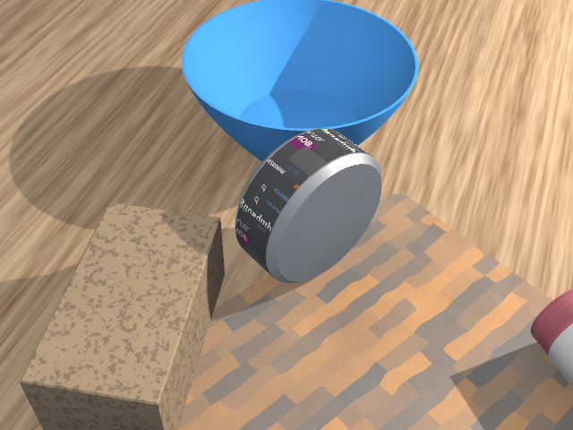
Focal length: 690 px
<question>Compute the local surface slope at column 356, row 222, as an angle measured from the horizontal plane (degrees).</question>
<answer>Approximately 90 degrees</answer>
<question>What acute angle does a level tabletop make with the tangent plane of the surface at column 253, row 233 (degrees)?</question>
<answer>Approximately 78 degrees</answer>
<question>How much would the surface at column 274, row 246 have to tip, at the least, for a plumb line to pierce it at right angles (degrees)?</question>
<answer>Approximately 81 degrees</answer>
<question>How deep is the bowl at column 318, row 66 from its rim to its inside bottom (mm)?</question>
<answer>Approximately 58 millimetres</answer>
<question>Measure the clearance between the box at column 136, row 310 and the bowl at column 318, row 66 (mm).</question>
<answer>Approximately 65 millimetres</answer>
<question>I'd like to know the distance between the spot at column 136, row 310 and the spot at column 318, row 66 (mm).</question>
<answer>Approximately 265 millimetres</answer>
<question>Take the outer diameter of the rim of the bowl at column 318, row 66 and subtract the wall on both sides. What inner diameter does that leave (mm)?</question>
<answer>Approximately 150 millimetres</answer>
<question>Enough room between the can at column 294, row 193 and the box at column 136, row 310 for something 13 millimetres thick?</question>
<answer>No</answer>
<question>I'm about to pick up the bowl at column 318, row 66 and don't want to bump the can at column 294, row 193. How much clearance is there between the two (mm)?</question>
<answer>Approximately 9 millimetres</answer>
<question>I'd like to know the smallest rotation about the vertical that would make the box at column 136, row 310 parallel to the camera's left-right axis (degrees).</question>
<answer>Approximately 80 degrees</answer>
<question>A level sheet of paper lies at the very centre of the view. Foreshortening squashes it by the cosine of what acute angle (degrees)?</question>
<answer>Approximately 44 degrees</answer>
